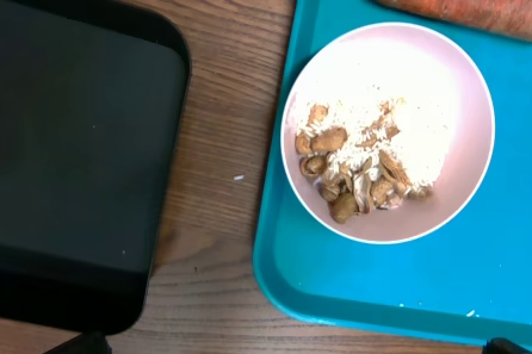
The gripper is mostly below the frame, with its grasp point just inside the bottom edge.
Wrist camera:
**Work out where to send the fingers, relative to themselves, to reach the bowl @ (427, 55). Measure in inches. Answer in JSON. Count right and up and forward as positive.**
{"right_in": 2.9, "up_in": 2.3, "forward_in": 6.3}

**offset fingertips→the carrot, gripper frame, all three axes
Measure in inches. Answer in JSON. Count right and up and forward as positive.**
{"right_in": 5.4, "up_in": 3.0, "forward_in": 7.2}

